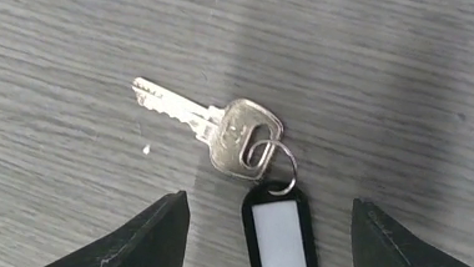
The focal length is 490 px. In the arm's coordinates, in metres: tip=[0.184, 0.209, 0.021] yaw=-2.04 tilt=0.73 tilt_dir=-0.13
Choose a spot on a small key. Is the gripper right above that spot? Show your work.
Small key: pixel (226, 129)
Spot straight below the gripper: (272, 208)
Offset right in the image ≈ -0.017 m
Offset up in the image ≈ 0.024 m
Image right, in the arm's axes = (cos(yaw), sin(yaw)) = (cos(-2.04), sin(-2.04)) = (-0.452, -0.892)
Image up, in the arm's axes = (-sin(yaw), cos(yaw)) = (0.892, -0.452)
Move = offset right * image right + offset up * image up = -0.017 * (-0.452, -0.892) + 0.024 * (0.892, -0.452) = (0.029, 0.004) m
Target = tip + move = (0.184, 0.209) + (0.029, 0.004) = (0.213, 0.213) m
Length of the move = sqrt(0.029^2 + 0.004^2) = 0.029 m
Lined up (within 0.02 m)? 0.029 >= 0.02, so no
